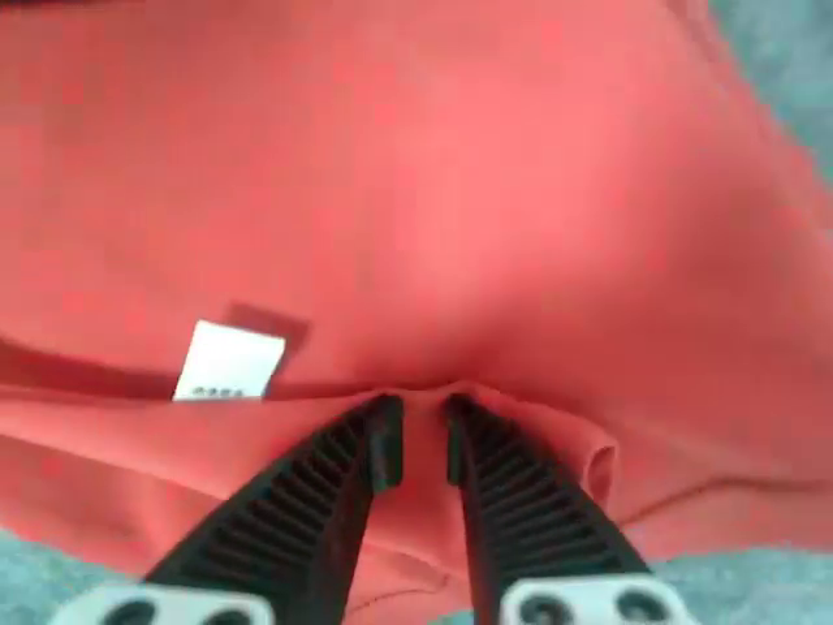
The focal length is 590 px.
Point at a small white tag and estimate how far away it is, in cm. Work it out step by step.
Pixel: (229, 361)
Endpoints: (187, 360), (269, 378)
Apparent span = √((269 - 187)² + (378 - 360)²) = 84 px
Actual span ≈ 1.6 cm
Distance = focal length × actual span / apparent span = 590 × 1.6 / 84 = 11.2 cm
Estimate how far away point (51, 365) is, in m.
0.118
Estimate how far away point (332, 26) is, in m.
0.102
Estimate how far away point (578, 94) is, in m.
0.109
